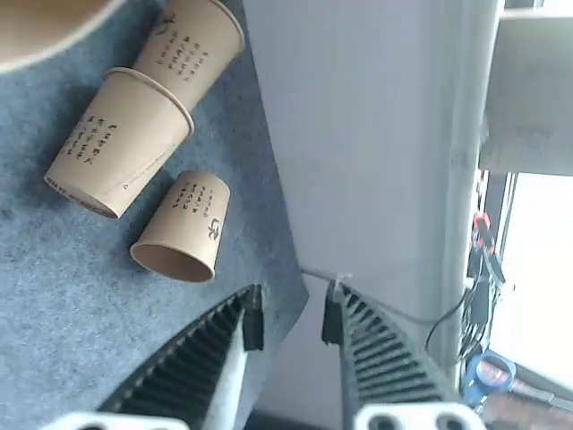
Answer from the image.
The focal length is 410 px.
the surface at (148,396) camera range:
82mm
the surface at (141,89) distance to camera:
290mm
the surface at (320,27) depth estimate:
439mm
